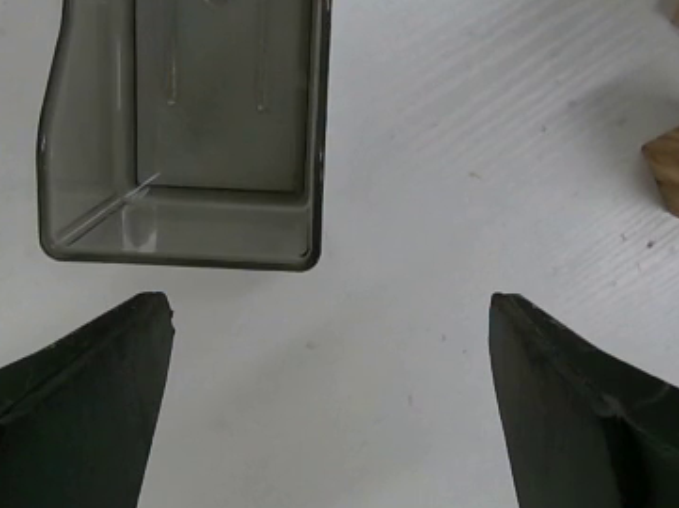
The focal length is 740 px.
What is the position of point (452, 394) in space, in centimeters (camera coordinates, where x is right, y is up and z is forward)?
(4.5, -5.5, 29.2)

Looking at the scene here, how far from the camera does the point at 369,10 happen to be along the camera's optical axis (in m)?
0.253

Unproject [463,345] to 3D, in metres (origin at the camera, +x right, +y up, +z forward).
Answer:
(0.048, -0.035, 0.287)

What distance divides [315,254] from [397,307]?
3.9 cm

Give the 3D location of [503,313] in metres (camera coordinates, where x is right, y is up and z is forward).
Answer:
(0.030, -0.011, 0.134)

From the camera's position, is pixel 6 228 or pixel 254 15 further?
pixel 6 228

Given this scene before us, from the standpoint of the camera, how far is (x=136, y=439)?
0.129 metres

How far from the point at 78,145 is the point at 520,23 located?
164 millimetres

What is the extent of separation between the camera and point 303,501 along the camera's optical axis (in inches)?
11.98

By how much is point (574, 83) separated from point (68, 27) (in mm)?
180

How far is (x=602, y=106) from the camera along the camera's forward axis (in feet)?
0.861

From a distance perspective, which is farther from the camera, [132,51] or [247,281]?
[247,281]

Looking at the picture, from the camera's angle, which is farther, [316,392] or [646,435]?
[316,392]

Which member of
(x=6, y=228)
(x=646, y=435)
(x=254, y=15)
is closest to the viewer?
(x=646, y=435)

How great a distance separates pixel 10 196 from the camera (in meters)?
0.270

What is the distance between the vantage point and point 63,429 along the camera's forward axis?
3.84 inches

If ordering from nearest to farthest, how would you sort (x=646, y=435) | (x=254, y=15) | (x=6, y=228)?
(x=646, y=435)
(x=254, y=15)
(x=6, y=228)

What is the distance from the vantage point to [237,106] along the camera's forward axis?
0.858ft

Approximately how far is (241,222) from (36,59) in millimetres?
92

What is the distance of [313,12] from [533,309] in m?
0.159

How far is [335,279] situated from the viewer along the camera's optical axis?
279 mm

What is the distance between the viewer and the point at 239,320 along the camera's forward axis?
28.3 centimetres

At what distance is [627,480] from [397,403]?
223mm
